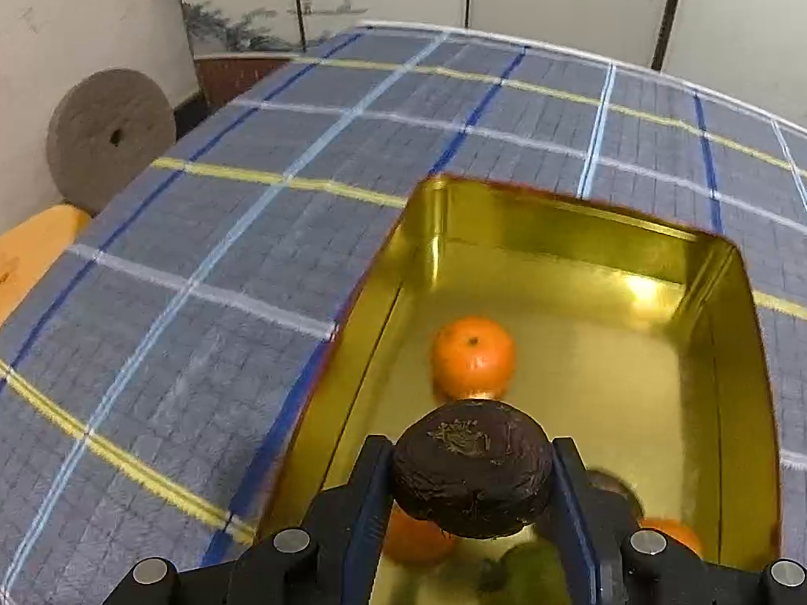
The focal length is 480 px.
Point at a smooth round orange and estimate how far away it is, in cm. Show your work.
Location: (471, 356)
Edge pixels: (431, 358), (514, 358)
Apparent size = 514 - 431 = 83 px
Actual size ≈ 3.6 cm
Depth = focal length * actual size / apparent size = 480 * 3.6 / 83 = 20.8 cm
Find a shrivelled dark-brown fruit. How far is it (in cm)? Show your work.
Location: (471, 463)
Edge pixels: (394, 469), (551, 469)
Apparent size = 551 - 394 = 157 px
Actual size ≈ 3.6 cm
Depth = focal length * actual size / apparent size = 480 * 3.6 / 157 = 11.0 cm
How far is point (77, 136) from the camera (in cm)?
97.0
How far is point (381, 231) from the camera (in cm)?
28.9
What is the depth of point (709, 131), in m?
0.409
